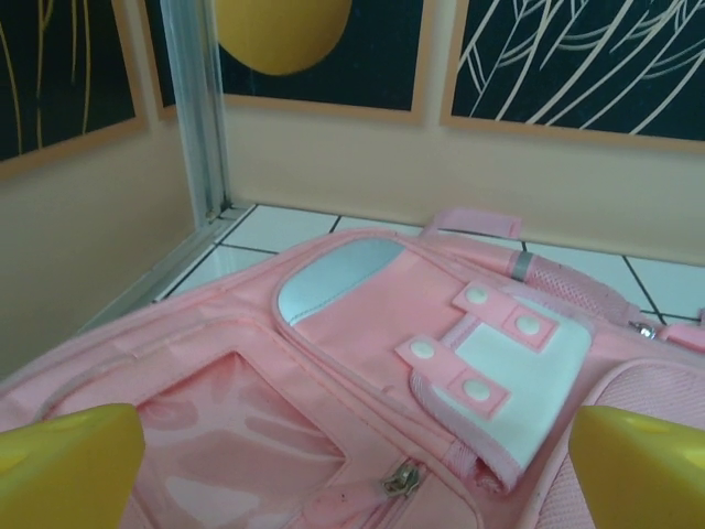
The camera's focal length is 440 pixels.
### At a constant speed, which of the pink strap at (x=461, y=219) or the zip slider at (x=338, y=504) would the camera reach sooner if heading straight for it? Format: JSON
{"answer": "the zip slider"}

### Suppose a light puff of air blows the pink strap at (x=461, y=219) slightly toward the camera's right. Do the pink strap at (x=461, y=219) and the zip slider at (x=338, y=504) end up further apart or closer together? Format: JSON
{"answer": "further apart"}

